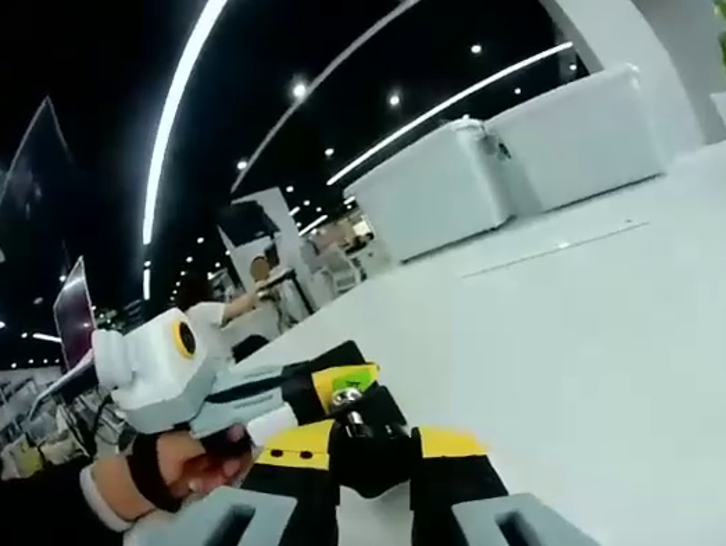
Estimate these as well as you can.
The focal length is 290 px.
What's the range from the camera to the spot at pixel 399,306 (millimeters)? A rough figure will do. Estimated at 442mm.
Of the spot at pixel 315,480 and the spot at pixel 386,225, which lies nearer to the camera? Looks like the spot at pixel 315,480.
Camera-to-spot at pixel 253,153 range (millimeters)? A rough figure will do. The depth is 3694mm.
Identify whichever of the spot at pixel 490,395 and the spot at pixel 310,218 lies farther from the camera. Farther: the spot at pixel 310,218
